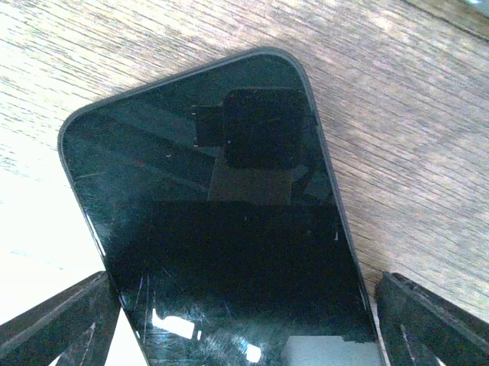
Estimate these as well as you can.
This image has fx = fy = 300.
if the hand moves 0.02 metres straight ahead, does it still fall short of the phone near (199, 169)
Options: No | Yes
No
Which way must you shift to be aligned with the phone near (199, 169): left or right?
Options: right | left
left
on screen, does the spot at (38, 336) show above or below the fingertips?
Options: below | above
below
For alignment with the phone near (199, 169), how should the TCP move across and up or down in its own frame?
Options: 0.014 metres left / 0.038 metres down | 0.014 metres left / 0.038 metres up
0.014 metres left / 0.038 metres up
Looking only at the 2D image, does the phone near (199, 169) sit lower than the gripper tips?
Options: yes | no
no
